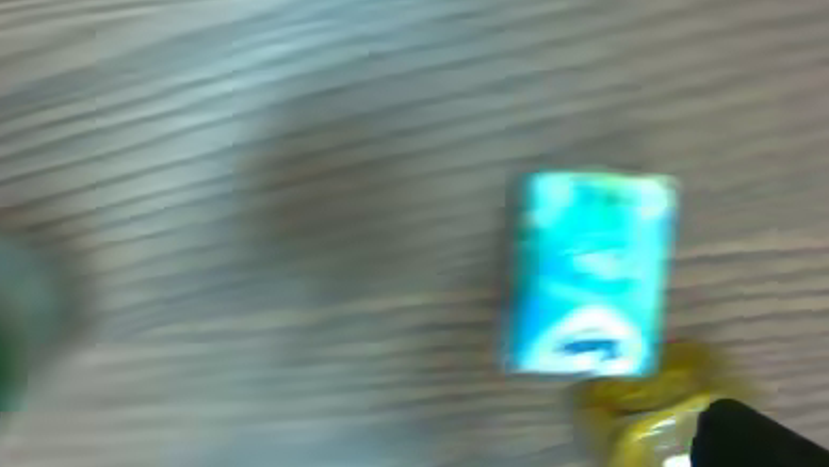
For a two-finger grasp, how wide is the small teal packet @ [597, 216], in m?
0.051 m
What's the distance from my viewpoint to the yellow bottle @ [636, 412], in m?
0.255 m
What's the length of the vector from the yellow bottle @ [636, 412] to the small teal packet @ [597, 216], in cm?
7.7 cm
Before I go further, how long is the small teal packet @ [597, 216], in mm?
73 mm
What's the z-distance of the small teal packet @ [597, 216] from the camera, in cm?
24.1 cm
